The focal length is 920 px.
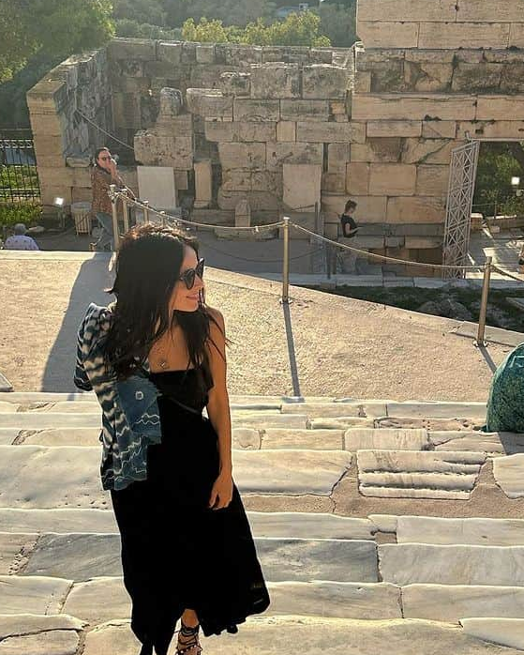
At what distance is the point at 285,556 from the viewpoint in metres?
4.12

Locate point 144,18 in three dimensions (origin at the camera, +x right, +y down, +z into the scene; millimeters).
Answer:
(-4770, -12635, 37889)

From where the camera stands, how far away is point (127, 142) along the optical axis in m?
19.7

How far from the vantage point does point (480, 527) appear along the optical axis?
4584 mm

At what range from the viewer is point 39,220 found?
639 inches

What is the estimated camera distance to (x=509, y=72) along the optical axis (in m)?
14.0

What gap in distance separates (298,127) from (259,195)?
4.27 feet

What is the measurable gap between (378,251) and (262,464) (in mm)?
9703

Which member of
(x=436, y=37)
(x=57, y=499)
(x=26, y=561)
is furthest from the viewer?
(x=436, y=37)

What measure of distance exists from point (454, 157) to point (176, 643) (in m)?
12.2

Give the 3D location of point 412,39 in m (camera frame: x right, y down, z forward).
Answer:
(2.31, -4.38, 13.94)

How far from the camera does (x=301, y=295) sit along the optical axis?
412 inches

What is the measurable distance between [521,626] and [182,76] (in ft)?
54.8

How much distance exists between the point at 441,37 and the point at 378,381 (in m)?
7.44

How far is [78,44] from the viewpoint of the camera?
21.8m

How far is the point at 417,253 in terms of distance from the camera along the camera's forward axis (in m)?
15.1

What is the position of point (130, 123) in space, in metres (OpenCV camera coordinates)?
(-2.81, -4.38, 19.89)

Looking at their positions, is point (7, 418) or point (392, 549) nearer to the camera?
point (392, 549)

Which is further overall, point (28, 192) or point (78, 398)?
point (28, 192)

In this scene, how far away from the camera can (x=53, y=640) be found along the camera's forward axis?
129 inches

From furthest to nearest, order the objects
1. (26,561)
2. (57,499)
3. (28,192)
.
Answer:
1. (28,192)
2. (57,499)
3. (26,561)

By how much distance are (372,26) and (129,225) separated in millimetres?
5343

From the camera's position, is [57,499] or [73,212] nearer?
[57,499]
